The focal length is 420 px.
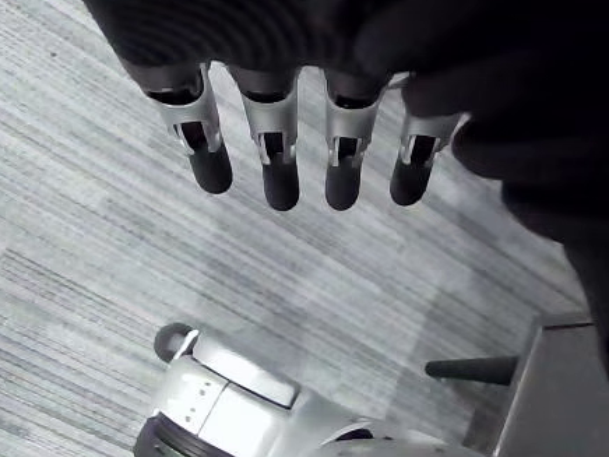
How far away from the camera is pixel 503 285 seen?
70.9 centimetres

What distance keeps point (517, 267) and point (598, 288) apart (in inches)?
28.23

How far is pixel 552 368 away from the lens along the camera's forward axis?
38.3cm

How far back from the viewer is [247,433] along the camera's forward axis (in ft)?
0.761

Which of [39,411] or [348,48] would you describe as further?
[39,411]

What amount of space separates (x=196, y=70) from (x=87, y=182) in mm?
550

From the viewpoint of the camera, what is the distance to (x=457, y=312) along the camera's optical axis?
681mm

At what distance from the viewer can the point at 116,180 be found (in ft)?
2.059

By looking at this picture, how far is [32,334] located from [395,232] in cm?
51.2

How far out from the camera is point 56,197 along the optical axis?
2.024 ft

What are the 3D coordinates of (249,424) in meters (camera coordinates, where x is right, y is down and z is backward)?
(-0.030, 0.109, -0.235)

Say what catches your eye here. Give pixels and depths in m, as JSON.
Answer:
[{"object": "grey floor", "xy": [31, 276], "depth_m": 0.594}]

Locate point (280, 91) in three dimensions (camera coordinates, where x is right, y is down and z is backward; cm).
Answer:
(-0.8, -5.1, -16.6)

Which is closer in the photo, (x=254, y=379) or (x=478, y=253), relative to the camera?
(x=254, y=379)

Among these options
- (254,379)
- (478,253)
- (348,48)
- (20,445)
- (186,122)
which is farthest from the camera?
(478,253)

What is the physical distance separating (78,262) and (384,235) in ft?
1.404

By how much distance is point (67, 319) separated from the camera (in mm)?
585

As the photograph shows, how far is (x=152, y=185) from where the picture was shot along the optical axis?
63.2 centimetres
